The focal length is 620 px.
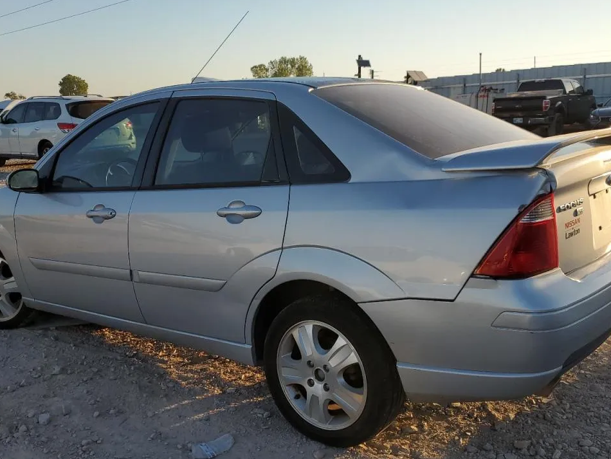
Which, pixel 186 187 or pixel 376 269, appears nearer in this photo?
pixel 376 269

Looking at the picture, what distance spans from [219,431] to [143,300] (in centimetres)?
88

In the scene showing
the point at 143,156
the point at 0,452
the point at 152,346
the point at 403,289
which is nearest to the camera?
the point at 403,289

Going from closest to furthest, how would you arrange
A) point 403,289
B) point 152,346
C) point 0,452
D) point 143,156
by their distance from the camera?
1. point 403,289
2. point 0,452
3. point 143,156
4. point 152,346

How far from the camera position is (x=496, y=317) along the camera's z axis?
233 centimetres

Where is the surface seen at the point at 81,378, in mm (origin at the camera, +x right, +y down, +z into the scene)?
(-1358, 904, 3740)

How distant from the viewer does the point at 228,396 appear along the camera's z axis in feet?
11.4

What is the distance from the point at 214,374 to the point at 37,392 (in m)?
1.02

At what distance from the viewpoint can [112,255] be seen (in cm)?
358

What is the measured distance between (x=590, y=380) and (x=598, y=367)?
0.21 meters

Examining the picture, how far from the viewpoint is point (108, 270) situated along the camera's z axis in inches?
143

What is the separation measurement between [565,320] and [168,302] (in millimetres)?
2017

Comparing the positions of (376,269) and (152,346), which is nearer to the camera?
(376,269)

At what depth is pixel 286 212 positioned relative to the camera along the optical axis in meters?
2.84

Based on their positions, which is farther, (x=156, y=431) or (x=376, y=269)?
(x=156, y=431)

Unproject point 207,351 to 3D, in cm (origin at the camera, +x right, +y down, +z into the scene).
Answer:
(-53, 67, 337)

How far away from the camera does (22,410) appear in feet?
11.0

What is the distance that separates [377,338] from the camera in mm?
2668

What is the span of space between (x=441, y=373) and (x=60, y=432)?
6.42ft

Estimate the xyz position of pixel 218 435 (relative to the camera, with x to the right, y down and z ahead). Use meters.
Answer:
(-0.43, 1.03, 3.07)

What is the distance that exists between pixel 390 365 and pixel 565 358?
2.28 ft

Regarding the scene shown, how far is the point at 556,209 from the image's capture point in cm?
242

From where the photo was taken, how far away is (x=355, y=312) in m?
2.70
